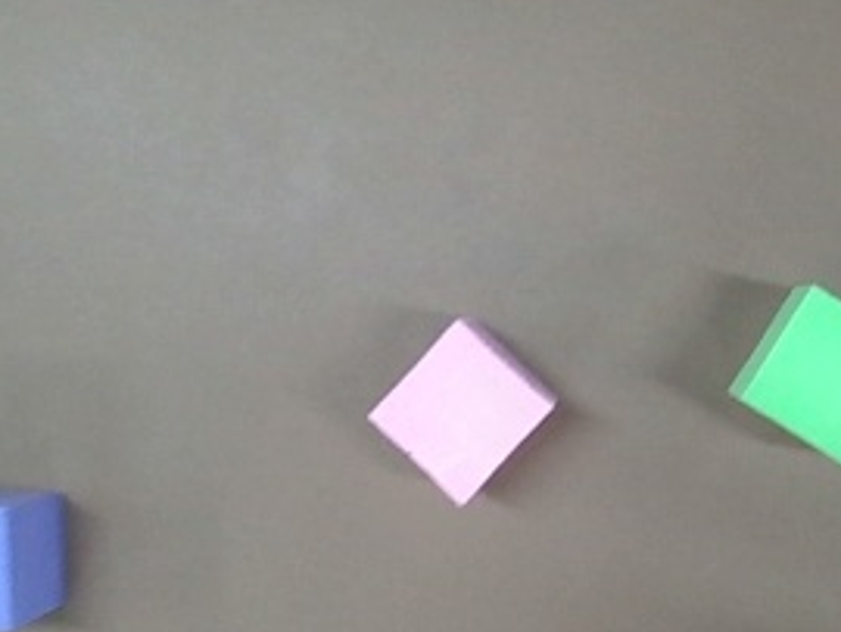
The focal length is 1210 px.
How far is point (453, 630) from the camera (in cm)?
62.1
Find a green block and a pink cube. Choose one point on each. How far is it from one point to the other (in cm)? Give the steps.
Green block: at (833, 372), depth ≈ 54.7 cm
Pink cube: at (459, 415), depth ≈ 55.9 cm
Gap in the image plane ≈ 17.1 cm
Depth gap = 55.9 - 54.7 = 1.2 cm
Total distance = sqrt(gap in the image plane^2 + depth gap^2) = sqrt(17.1^2 + 1.2^2) = 17.1 cm
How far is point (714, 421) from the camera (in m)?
0.61
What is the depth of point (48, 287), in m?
0.63
